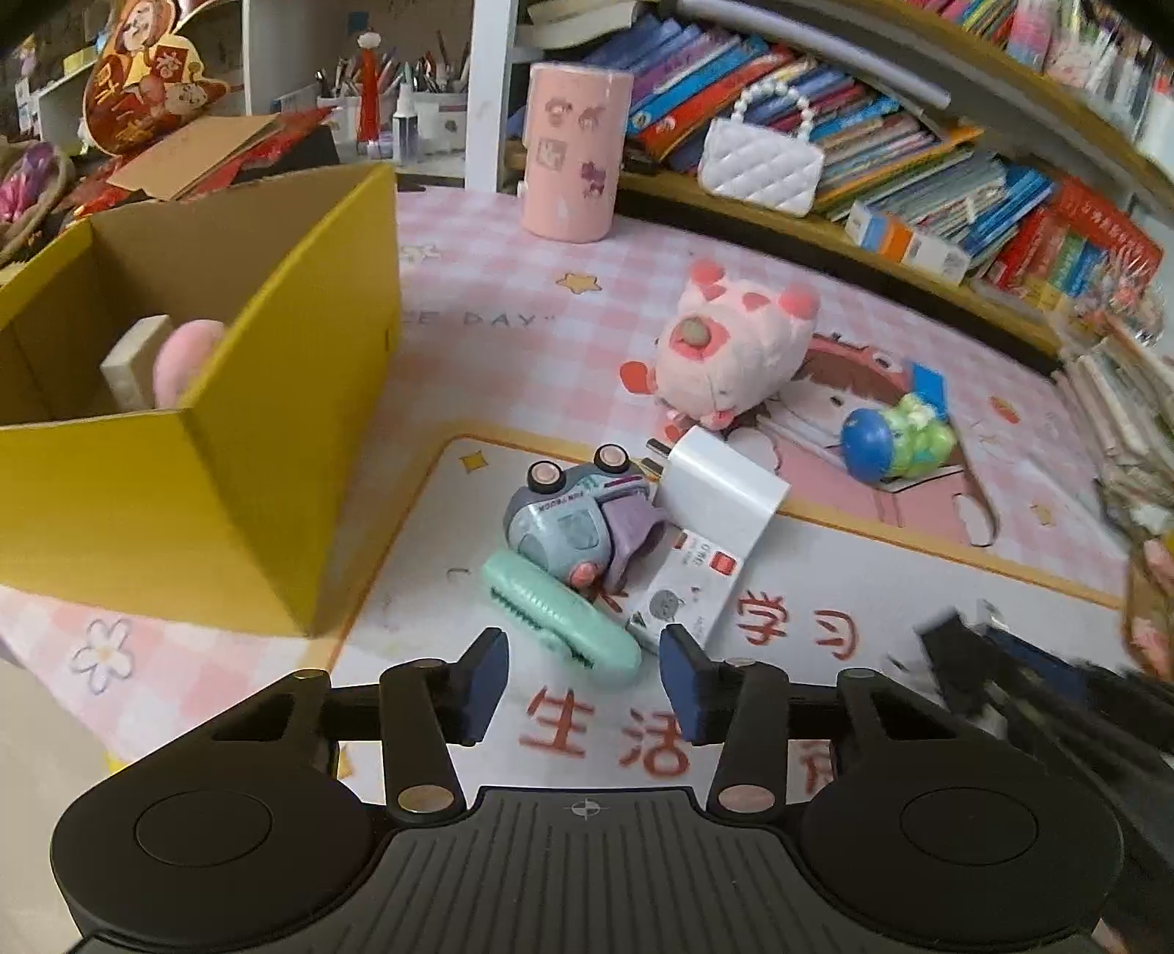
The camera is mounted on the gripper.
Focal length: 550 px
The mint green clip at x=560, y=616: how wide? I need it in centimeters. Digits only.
2.2
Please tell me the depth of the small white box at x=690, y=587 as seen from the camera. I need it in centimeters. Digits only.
22.0
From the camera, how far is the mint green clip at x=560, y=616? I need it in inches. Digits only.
7.6
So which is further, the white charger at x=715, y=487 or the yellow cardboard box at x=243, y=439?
white charger
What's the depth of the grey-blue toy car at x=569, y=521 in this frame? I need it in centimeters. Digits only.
20.5
